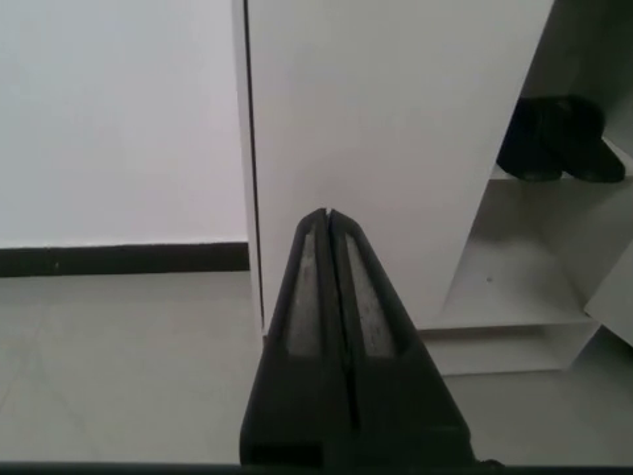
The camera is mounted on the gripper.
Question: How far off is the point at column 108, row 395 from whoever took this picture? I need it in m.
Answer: 0.611

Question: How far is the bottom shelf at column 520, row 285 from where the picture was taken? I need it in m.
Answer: 0.635

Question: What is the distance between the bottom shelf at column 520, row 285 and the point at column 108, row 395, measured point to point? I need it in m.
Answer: 0.621

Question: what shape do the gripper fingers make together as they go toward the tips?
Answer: A tapered wedge

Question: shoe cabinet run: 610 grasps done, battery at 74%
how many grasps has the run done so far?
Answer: The run has done 610 grasps so far.

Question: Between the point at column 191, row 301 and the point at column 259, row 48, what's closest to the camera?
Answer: point at column 259, row 48

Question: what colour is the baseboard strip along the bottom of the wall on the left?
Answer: The baseboard strip is black.

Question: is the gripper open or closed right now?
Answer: Closed, fingertips together

